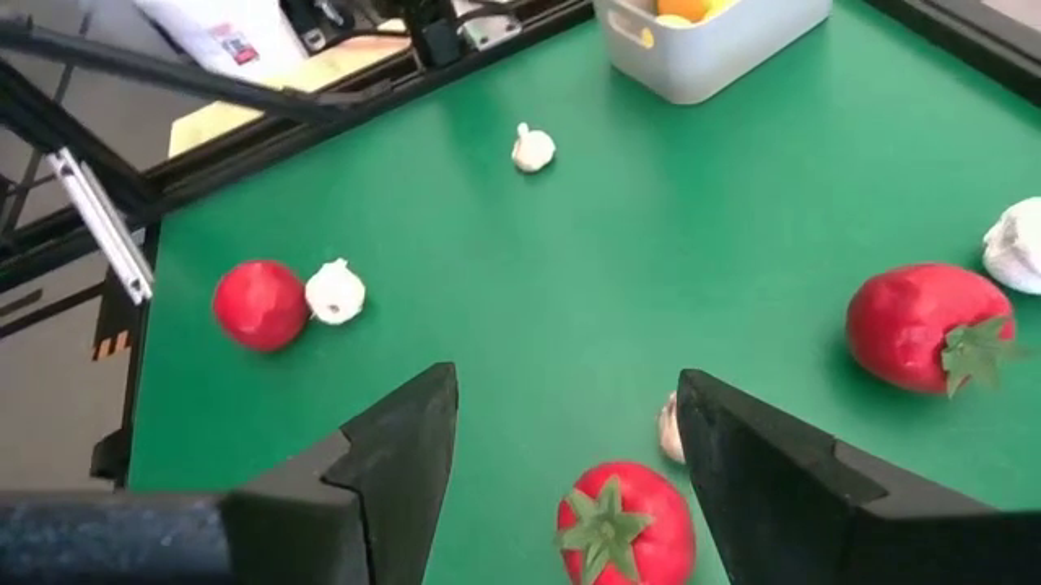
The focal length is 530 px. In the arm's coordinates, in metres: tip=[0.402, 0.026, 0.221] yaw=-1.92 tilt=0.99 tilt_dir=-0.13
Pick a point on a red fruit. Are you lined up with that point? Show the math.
Red fruit: at (623, 514)
Where the gripper would land if it went straight down: (657, 526)
Offset right in the picture ~ -0.015 m
Offset up in the picture ~ 0.005 m
Picture right, in the arm's axes = (cos(yaw), sin(yaw)) = (cos(-1.92), sin(-1.92)) = (-0.342, -0.940)
Picture up, in the arm's axes = (-sin(yaw), cos(yaw)) = (0.940, -0.342)
Move = offset right * picture right + offset up * picture up = -0.015 * (-0.342, -0.940) + 0.005 * (0.940, -0.342) = (0.010, 0.012) m
Goal = tip + move = (0.402, 0.026) + (0.010, 0.012) = (0.412, 0.038) m
Length of the move = sqrt(0.010**2 + 0.012**2) = 0.016 m
Lined up (within 0.02 m)? 0.016 < 0.02, so yes
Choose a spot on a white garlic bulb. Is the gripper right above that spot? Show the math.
White garlic bulb: at (532, 147)
Where the gripper would land if it went straight down: (657, 526)
Offset right in the picture ~ -0.064 m
Offset up in the picture ~ 0.305 m
Picture right, in the arm's axes = (cos(yaw), sin(yaw)) = (cos(-1.92), sin(-1.92)) = (-0.342, -0.940)
Picture up, in the arm's axes = (-sin(yaw), cos(yaw)) = (0.940, -0.342)
Move = offset right * picture right + offset up * picture up = -0.064 * (-0.342, -0.940) + 0.305 * (0.940, -0.342) = (0.309, -0.044) m
Goal = tip + move = (0.402, 0.026) + (0.309, -0.044) = (0.711, -0.018) m
Length of the move = sqrt(0.309**2 + (-0.044)**2) = 0.312 m
Lined up (within 0.02 m)? 0.312 >= 0.02, so no
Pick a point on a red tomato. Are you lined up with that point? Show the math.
Red tomato: at (931, 325)
Where the gripper would land if it went straight down: (657, 526)
Offset right in the picture ~ 0.140 m
Offset up in the picture ~ 0.083 m
Picture right, in the arm's axes = (cos(yaw), sin(yaw)) = (cos(-1.92), sin(-1.92)) = (-0.342, -0.940)
Picture up, in the arm's axes = (-sin(yaw), cos(yaw)) = (0.940, -0.342)
Move = offset right * picture right + offset up * picture up = 0.140 * (-0.342, -0.940) + 0.083 * (0.940, -0.342) = (0.030, -0.160) m
Goal = tip + move = (0.402, 0.026) + (0.030, -0.160) = (0.432, -0.134) m
Length of the move = sqrt(0.030**2 + (-0.160)**2) = 0.163 m
Lined up (within 0.02 m)? 0.163 >= 0.02, so no
